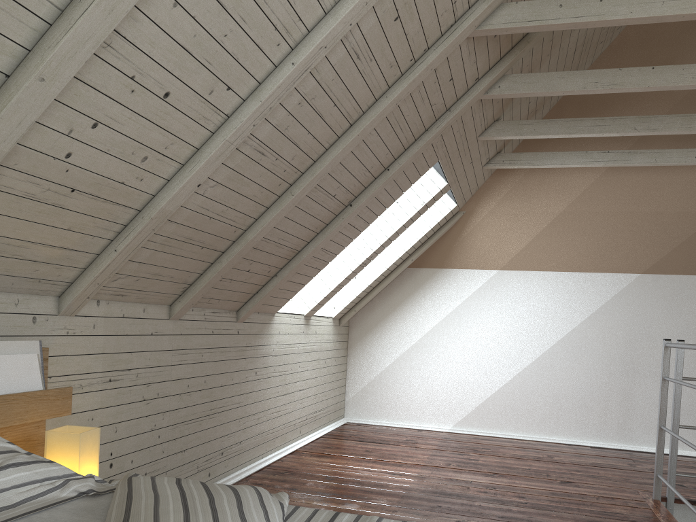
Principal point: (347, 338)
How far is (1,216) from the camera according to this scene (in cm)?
136

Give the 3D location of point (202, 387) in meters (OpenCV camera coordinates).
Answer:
(-0.65, 0.22, 2.65)

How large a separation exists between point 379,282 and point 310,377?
99 centimetres

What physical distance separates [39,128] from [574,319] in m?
4.03

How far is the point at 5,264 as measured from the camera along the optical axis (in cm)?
150

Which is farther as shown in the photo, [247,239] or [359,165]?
[359,165]

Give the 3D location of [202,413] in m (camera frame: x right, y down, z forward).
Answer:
(-0.65, 0.33, 2.67)

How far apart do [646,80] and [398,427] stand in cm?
305

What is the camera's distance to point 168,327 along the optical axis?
7.75 ft

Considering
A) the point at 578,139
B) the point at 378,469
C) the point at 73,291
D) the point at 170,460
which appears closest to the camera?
the point at 73,291

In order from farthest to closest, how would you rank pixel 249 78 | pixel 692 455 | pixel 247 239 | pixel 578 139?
1. pixel 692 455
2. pixel 578 139
3. pixel 247 239
4. pixel 249 78

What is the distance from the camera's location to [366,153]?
246 centimetres

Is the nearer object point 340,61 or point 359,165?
point 340,61

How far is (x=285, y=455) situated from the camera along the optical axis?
3591 millimetres

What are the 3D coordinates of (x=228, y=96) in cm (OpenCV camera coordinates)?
(-31, -63, 156)

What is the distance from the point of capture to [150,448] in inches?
90.3

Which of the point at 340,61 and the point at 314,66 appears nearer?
the point at 314,66

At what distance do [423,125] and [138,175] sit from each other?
147 cm

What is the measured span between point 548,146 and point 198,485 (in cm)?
365

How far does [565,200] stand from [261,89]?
3135mm

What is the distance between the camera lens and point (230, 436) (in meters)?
2.95

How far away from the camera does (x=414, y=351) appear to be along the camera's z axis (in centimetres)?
482

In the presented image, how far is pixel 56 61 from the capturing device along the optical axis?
108 centimetres
